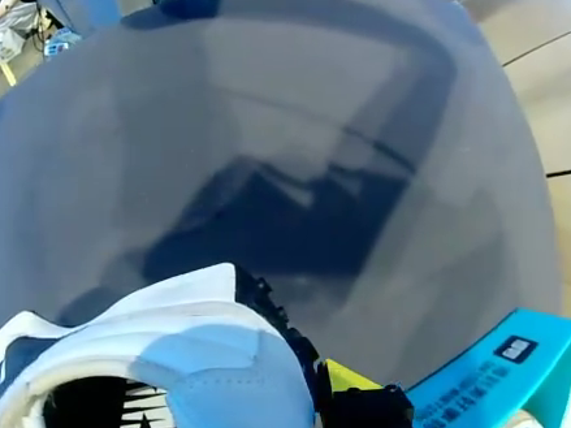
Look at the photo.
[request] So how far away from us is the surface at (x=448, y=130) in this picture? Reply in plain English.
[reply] Measured from the camera, the surface at (x=448, y=130) is 33.9 cm away.
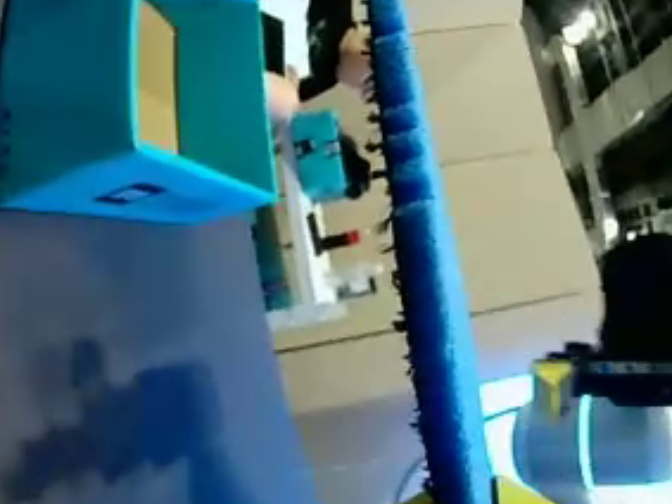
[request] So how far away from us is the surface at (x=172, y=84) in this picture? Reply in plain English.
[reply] Measured from the camera, the surface at (x=172, y=84) is 67.0 cm away.
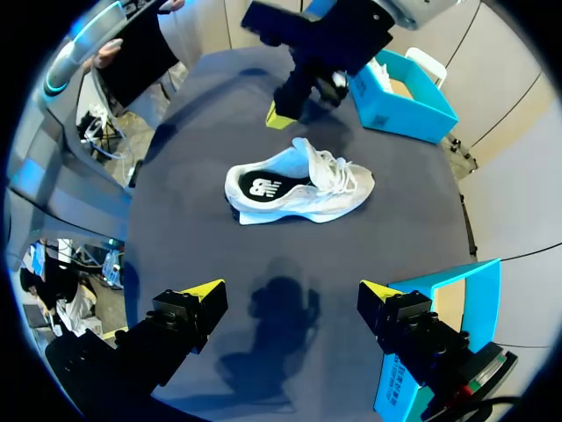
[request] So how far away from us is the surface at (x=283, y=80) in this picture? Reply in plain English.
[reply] Measured from the camera, the surface at (x=283, y=80) is 50.0 cm away.
